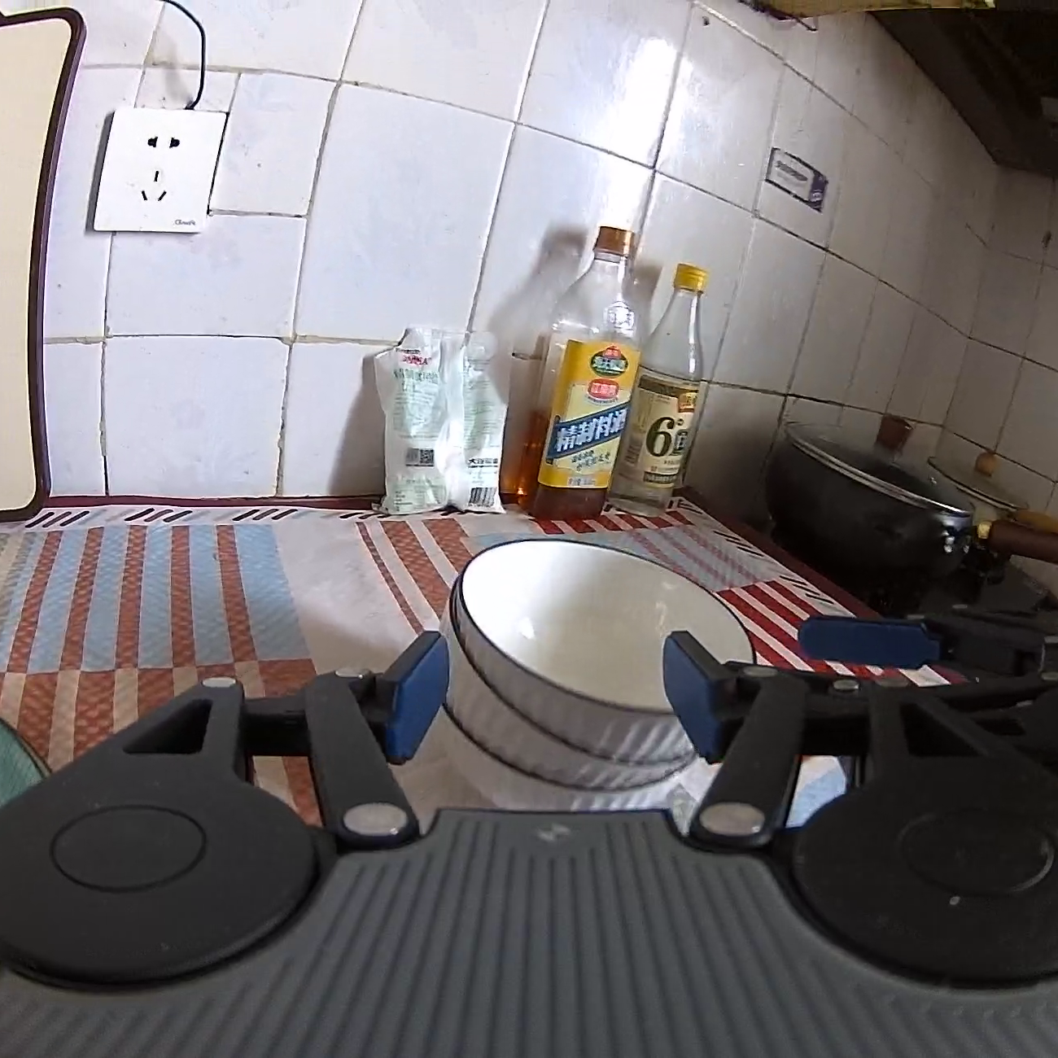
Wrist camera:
Q: The white packet at (441, 383) needs to end up where the white bowl at (563, 626) is; how far left/right, up/down and forward/back should it go by the camera's axes?
A: right by 3.7 inches; down by 6.0 inches; back by 9.0 inches
Q: Is the white packet wider than a width of 5 inches? True or false?
A: false
